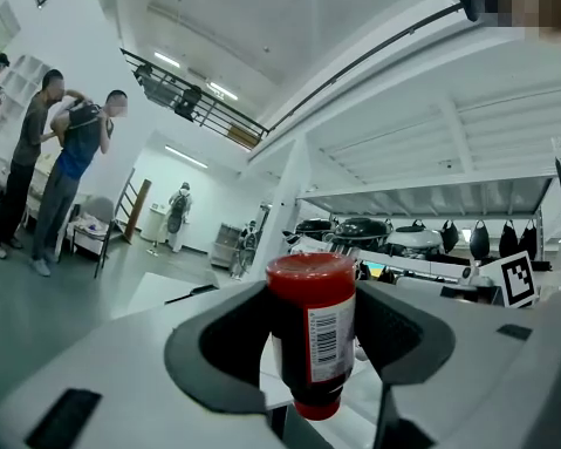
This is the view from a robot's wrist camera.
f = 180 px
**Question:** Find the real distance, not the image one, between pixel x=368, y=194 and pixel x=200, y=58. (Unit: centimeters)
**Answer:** 709.0

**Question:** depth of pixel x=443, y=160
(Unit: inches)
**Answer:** 61.7

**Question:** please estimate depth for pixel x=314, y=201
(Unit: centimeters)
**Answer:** 167.4

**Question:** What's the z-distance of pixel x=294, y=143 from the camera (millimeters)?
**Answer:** 2064

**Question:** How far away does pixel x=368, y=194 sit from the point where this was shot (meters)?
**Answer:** 1.054

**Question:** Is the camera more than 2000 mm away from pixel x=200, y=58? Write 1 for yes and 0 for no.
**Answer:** 1

